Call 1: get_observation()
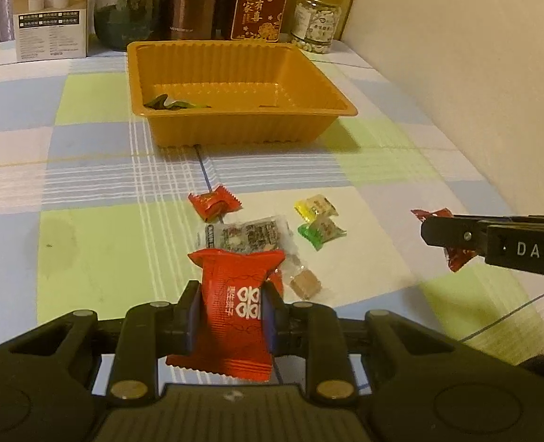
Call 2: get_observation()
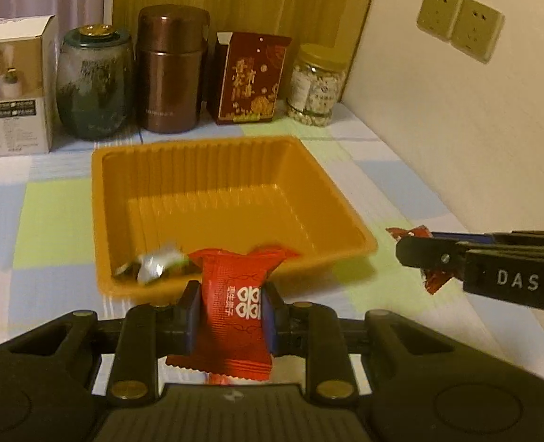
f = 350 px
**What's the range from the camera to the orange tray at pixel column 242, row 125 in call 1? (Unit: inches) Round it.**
15 inches

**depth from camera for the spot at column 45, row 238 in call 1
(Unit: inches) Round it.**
11 inches

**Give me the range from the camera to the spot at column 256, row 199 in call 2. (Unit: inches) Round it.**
18 inches

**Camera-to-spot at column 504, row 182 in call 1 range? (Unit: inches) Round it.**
19 inches

